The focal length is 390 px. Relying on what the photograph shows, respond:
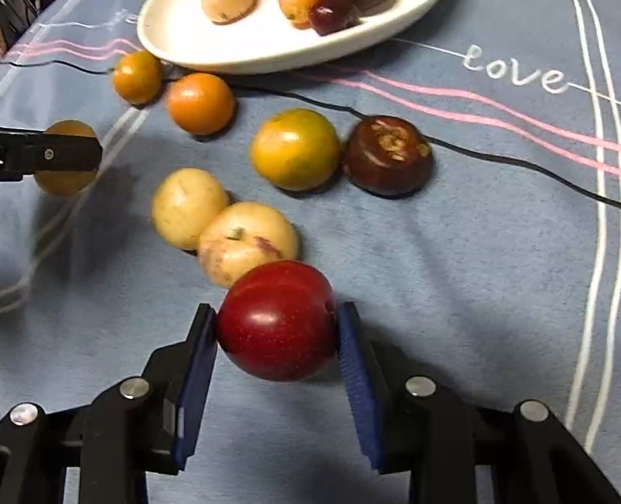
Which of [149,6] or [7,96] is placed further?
[7,96]

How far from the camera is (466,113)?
0.598ft

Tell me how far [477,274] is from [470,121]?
8.2 centimetres

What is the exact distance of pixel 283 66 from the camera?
201 mm

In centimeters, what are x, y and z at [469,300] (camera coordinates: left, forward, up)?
(-6.5, 14.9, -2.1)

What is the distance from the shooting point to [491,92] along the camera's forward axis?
0.183 m

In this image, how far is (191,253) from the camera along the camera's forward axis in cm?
18.9

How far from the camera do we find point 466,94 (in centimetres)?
18.7

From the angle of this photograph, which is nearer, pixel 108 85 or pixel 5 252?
pixel 5 252

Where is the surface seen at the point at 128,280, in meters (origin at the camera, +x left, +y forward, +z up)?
(0.097, 0.191, -0.017)

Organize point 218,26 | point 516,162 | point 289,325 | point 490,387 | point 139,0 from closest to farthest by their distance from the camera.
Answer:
point 289,325, point 490,387, point 516,162, point 218,26, point 139,0

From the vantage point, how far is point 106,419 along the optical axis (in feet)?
0.206

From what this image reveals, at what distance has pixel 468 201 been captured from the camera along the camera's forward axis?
0.166 metres

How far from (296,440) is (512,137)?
17.0 centimetres

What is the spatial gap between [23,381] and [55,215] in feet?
0.383

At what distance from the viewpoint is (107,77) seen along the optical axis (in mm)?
279

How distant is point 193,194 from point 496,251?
13.6cm

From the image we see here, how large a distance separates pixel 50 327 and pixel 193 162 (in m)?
0.133

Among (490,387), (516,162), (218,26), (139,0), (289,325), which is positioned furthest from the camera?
(139,0)

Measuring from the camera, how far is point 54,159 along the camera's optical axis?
0.151 metres

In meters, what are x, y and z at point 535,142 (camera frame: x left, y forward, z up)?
(-0.114, 0.165, 0.051)

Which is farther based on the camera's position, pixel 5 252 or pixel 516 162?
pixel 5 252

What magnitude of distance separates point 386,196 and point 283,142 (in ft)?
0.174
